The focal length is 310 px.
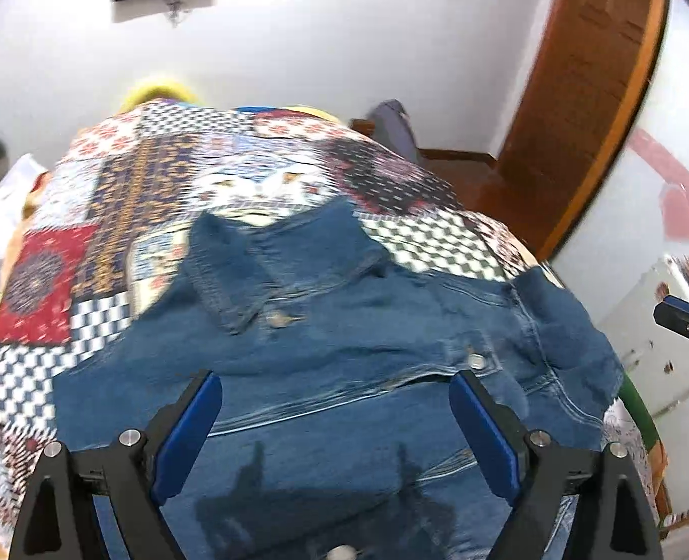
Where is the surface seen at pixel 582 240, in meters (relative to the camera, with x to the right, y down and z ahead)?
(0.987, -0.170, 0.997)

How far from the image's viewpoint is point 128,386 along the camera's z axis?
8.23 inches

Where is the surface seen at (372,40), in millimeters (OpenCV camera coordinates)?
(145, -1165, 1167)

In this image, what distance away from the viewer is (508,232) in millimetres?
434

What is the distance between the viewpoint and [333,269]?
11.69 inches

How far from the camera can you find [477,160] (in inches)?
80.92

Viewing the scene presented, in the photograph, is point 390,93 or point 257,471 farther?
point 390,93

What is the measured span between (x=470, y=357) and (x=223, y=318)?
225 millimetres

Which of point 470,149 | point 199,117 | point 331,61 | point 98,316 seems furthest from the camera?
point 470,149

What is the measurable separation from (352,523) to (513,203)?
206.4cm

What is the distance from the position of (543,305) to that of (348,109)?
149.1cm

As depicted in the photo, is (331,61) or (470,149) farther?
(470,149)

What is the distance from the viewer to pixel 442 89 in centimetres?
151.7

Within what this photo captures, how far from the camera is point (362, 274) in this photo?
0.31 metres

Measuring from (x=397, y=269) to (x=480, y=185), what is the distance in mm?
1820

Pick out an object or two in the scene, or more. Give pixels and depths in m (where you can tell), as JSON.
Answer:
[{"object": "wooden door", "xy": [581, 96]}, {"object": "denim jacket", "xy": [334, 407], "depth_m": 0.230}, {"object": "patchwork bedspread", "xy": [144, 207], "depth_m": 0.367}]

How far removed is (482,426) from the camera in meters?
0.08

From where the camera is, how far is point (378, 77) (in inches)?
53.05
